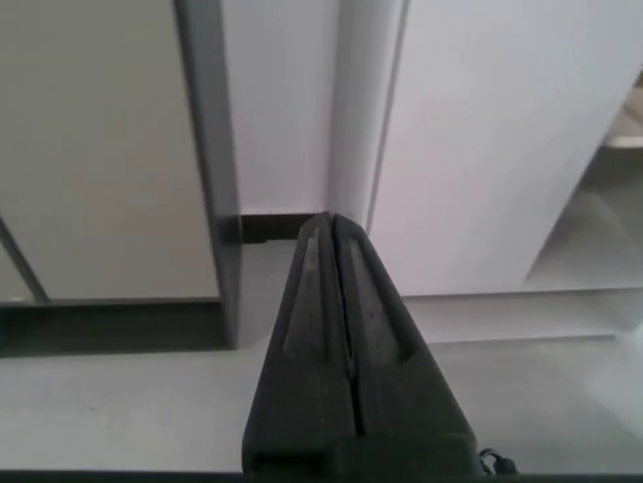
3D distance between point (419, 248) and point (98, 391) (centimeters)	51.4
3D distance between point (235, 314) and point (40, 77) (centimeters)	41.8
3D distance between point (82, 345) and point (172, 146) (centimeters)	40.9
point (235, 314) depth estimate (centimeters)	68.6
point (98, 391) camera range (centimeters)	63.7
camera-to-point (40, 77) distance (centimeters)	38.4
point (470, 346) camera depth (centimeters)	74.2
